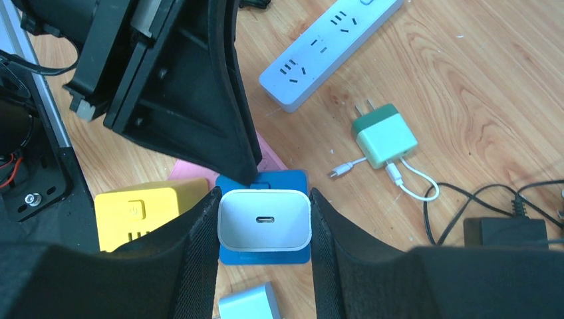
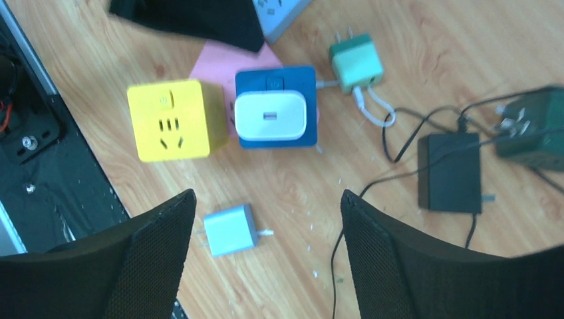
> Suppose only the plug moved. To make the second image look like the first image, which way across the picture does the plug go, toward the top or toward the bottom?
Toward the bottom.
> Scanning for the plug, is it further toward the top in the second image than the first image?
Yes.
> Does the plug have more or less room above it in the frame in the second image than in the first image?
Less.
